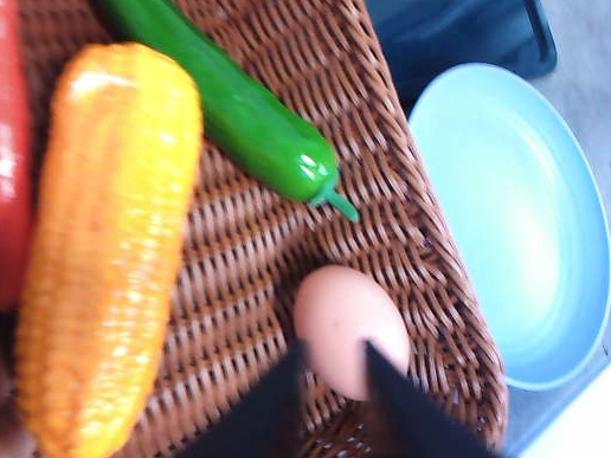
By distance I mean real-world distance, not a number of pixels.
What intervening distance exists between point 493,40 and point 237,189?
0.248 m

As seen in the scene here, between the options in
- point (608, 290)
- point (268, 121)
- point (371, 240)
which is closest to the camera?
point (268, 121)

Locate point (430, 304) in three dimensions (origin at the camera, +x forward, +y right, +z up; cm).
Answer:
(23.9, 5.6, -3.4)

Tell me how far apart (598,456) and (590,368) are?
58 mm

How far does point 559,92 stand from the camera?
42.8 centimetres

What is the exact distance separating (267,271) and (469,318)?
9.2 cm

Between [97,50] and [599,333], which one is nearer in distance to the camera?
[97,50]

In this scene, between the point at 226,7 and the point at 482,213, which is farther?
the point at 482,213

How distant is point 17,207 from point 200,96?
0.255 ft

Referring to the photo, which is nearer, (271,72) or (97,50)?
(97,50)

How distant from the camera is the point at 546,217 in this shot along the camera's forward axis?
1.246 feet

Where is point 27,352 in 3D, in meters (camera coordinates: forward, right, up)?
(0.167, -0.082, -0.037)

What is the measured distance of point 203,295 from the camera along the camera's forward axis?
0.224 metres

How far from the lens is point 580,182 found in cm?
39.4

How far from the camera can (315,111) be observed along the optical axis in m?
0.244

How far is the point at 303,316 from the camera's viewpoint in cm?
22.2

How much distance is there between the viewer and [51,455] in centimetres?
16.5

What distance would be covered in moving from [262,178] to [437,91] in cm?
14.9

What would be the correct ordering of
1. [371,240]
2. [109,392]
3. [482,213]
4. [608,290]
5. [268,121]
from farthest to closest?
[608,290] > [482,213] > [371,240] > [268,121] > [109,392]

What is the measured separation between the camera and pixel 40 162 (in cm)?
18.5

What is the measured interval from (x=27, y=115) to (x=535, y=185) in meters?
0.324

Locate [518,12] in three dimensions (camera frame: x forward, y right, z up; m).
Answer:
(0.406, 0.164, 0.168)

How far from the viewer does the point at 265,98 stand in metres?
0.222
